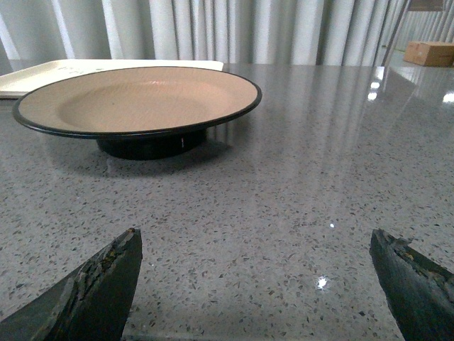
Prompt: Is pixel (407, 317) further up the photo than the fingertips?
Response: No.

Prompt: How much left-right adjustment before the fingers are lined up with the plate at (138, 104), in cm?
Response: Should be 11.3 cm to the left.

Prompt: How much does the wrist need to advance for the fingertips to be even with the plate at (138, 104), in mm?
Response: Estimated 253 mm.

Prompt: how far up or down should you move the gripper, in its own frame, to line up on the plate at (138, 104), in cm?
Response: Shift 2.5 cm down.

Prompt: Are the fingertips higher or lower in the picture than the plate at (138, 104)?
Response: In the picture, the fingertips appear lower than the plate at (138, 104).

